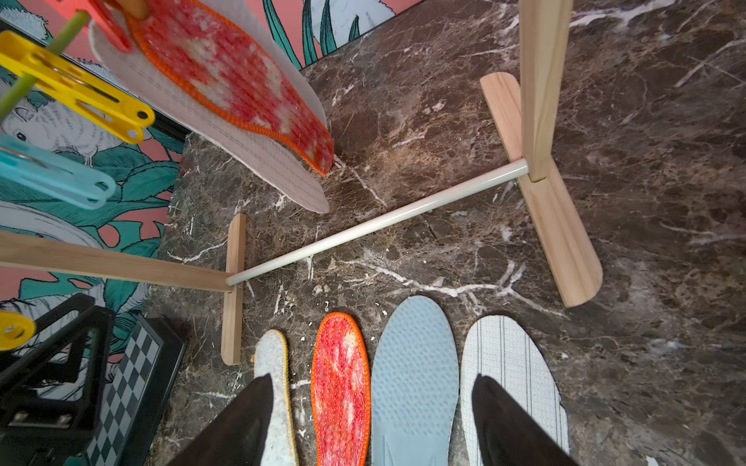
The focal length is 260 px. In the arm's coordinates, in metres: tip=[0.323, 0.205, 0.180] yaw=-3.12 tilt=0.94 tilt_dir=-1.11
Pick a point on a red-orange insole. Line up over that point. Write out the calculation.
Red-orange insole: pixel (340, 374)
Going straight down, the gripper lands at: (466, 363)
Gap right in the picture ≈ -0.130 m
Gap up in the picture ≈ -0.014 m
Picture right, in the arm's axes = (cos(yaw), sin(yaw)) = (cos(-3.12), sin(-3.12)) = (-1.000, -0.022)
Picture up, in the arm's axes = (-sin(yaw), cos(yaw)) = (0.022, -1.000)
Move = gap right * picture right + gap up * picture up = -0.130 * (-1.000, -0.022) + (-0.014) * (0.022, -1.000) = (0.130, 0.017) m
New position = tip + move = (0.323, 0.205) + (0.130, 0.017) = (0.453, 0.222) m
Distance to move = sqrt(0.130^2 + 0.017^2) = 0.131 m
Lined up already (within 0.02 m)? 0.131 >= 0.02, so no
